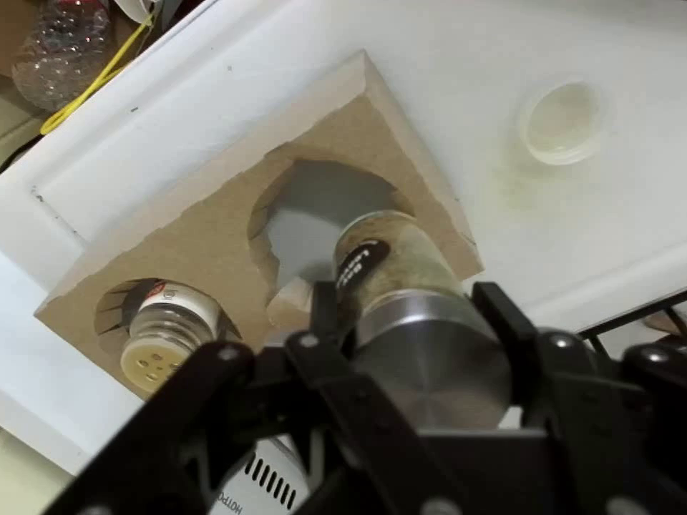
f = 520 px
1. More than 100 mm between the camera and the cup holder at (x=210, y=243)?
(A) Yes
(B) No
A
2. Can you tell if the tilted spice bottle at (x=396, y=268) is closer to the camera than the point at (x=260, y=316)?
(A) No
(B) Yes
B
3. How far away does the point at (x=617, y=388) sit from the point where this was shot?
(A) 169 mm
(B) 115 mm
B
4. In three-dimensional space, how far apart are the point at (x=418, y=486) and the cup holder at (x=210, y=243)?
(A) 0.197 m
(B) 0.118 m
A
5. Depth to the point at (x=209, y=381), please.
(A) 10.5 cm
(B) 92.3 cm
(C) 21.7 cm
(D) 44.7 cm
A
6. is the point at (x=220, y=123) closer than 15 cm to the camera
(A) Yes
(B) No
B
